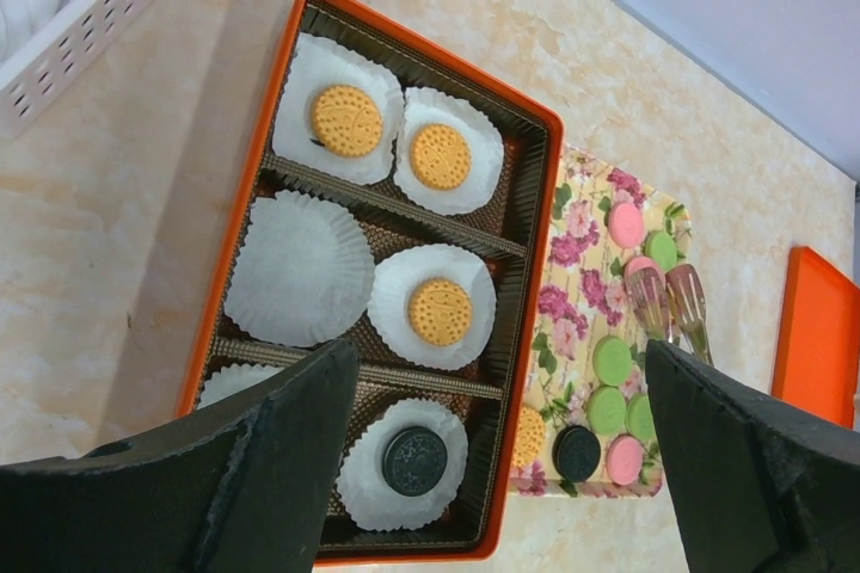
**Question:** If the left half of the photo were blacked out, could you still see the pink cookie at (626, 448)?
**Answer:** yes

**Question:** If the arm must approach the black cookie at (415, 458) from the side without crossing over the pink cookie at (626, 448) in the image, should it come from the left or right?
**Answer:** left

